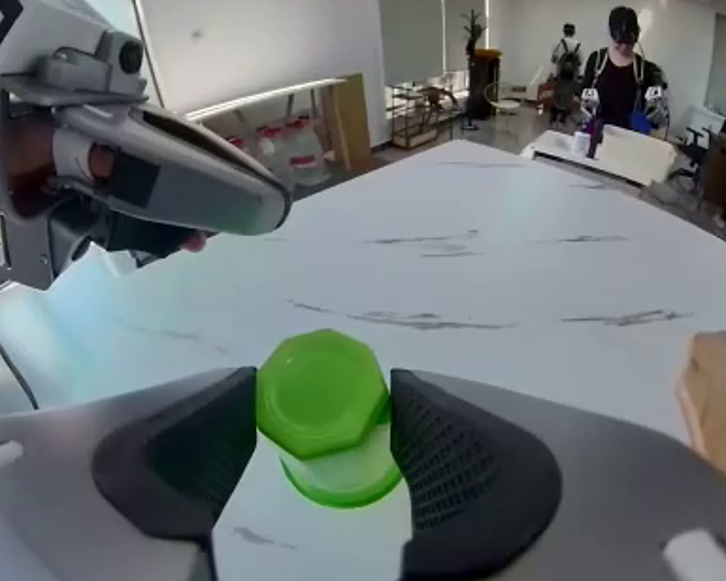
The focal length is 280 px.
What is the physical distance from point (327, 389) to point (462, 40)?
18.393ft

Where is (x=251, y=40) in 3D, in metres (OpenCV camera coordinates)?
(-0.896, -2.067, 1.687)

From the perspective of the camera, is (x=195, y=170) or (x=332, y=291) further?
(x=332, y=291)

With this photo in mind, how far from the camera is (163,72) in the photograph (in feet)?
4.627

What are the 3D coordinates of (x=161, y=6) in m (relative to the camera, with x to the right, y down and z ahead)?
(-1.429, -1.997, 1.096)

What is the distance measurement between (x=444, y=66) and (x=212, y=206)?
5094 millimetres

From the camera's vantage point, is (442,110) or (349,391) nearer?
(349,391)

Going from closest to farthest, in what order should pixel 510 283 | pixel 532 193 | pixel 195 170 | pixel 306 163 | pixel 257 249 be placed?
1. pixel 195 170
2. pixel 510 283
3. pixel 257 249
4. pixel 532 193
5. pixel 306 163

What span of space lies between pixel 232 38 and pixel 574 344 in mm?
2745

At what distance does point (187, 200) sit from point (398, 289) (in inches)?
8.27

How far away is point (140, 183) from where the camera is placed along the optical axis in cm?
8.6

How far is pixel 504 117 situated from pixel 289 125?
4.349 metres

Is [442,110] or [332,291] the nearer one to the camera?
[332,291]

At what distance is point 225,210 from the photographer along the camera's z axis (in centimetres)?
10.7

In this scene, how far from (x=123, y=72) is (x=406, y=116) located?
13.256 feet

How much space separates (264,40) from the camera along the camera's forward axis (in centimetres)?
175.7

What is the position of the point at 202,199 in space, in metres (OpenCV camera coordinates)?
(-0.065, -0.035, 0.100)

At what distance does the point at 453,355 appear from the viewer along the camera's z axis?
225 mm

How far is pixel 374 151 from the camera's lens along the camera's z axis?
3.359m

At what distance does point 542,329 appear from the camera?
0.757 ft

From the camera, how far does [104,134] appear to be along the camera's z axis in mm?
72

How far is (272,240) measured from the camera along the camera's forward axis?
1.142 ft

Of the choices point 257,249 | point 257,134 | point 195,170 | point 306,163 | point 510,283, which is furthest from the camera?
point 306,163
